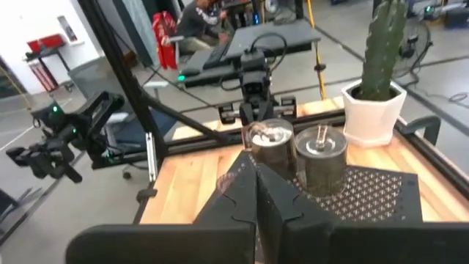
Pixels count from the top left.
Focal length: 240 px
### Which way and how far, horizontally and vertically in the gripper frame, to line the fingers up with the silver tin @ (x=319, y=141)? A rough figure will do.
right 5 in, down 3 in

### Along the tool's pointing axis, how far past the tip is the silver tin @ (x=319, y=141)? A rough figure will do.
9 in

